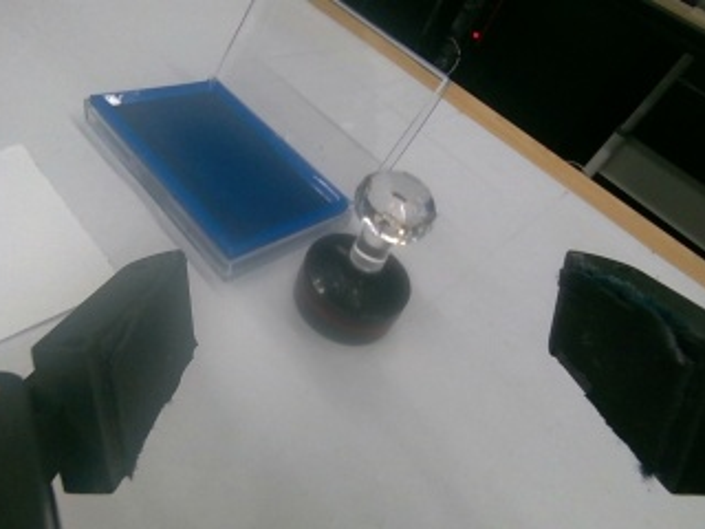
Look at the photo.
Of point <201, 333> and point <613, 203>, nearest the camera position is point <201, 333>.
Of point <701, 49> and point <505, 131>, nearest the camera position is point <505, 131>.
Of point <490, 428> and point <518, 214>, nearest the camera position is point <490, 428>.
